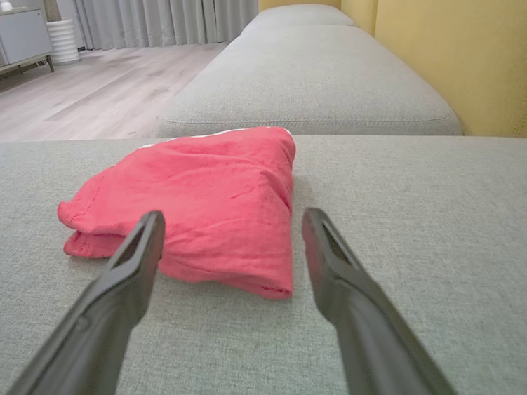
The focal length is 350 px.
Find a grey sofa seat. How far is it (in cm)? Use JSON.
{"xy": [510, 232], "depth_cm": 24.3}
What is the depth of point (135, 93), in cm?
207.7
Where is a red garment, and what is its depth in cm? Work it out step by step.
Pixel: (214, 179)
Endpoints: (58, 208), (290, 213)
Size in pixels = sqrt((290 - 58)**2 + (213 - 208)**2) = 232 px
Actual size ~ 16.3 cm
Depth = focal length * actual size / size in pixels = 350 * 16.3 / 232 = 24.6 cm
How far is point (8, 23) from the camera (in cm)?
238.6
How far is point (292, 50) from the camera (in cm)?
92.7
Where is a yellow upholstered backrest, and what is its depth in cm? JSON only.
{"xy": [525, 16], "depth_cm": 46.0}
